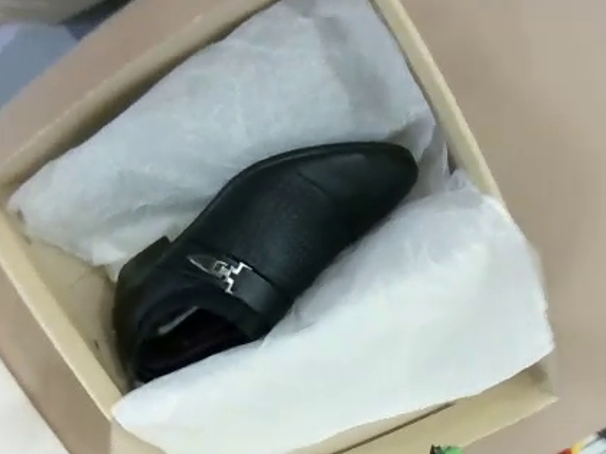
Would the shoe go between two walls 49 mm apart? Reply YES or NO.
NO
